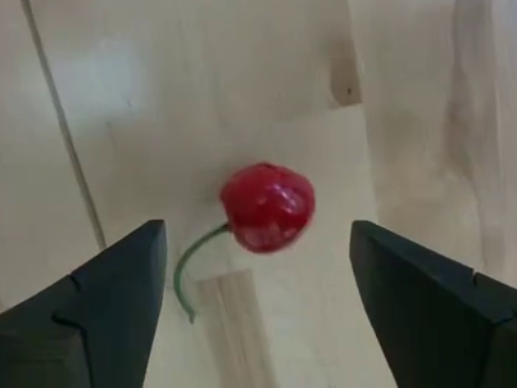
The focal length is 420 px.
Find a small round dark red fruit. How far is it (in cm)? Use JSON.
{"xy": [267, 193], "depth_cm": 11.6}
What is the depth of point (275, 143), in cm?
12.5
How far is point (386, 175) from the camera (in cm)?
13.2
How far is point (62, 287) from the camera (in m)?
0.07
